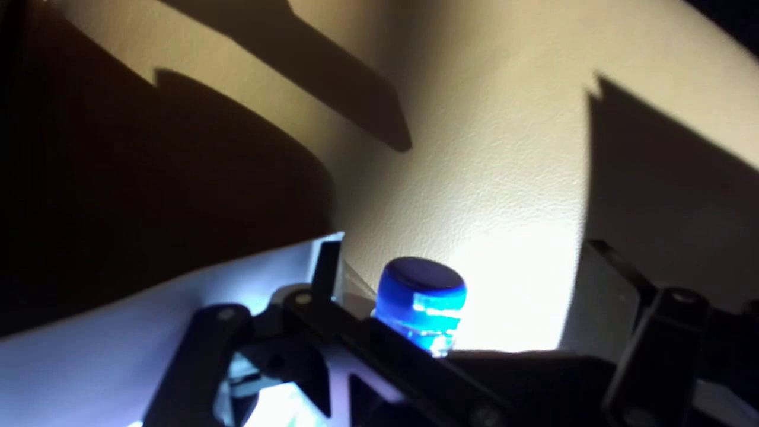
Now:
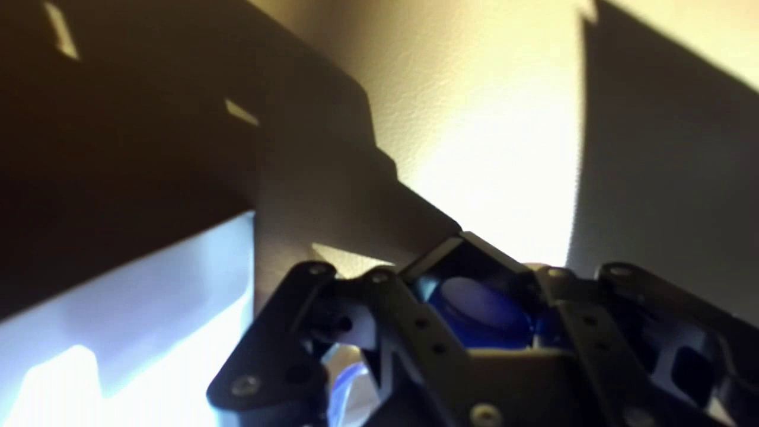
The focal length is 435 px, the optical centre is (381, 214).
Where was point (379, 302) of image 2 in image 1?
on the gripper
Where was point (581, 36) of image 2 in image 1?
[588, 109]
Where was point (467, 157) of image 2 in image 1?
[486, 198]
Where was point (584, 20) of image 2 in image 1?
[591, 97]
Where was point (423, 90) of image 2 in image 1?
[453, 141]
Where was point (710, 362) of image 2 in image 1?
on the gripper
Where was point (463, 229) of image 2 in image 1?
hidden
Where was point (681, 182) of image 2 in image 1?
[680, 241]
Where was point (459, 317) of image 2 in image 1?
moved
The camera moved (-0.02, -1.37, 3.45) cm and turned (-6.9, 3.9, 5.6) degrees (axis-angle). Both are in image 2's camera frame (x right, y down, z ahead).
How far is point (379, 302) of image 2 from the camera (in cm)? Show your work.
In image 1: it moves with the camera, so can't triangulate
Estimated depth ≈ 11.3 cm
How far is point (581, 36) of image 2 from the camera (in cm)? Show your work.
In image 1: (588, 109)
Lens distortion: small
Corrected for the turn = (588, 109) rotated by (6.9, -3.9, -5.6) degrees = (546, 37)
Disparity in x = 546 - 581 = -35 px
Pixels from centre = 546 - 381 = 165 px
Depth = (focal length · move right - pixels from centre · move ahead) / disparity = (435 · (-0.02) - 165 · 3.45) / (-35) = (-8.7 - 569.25) / (-35) = -577.95 / (-35) = 16.5 cm
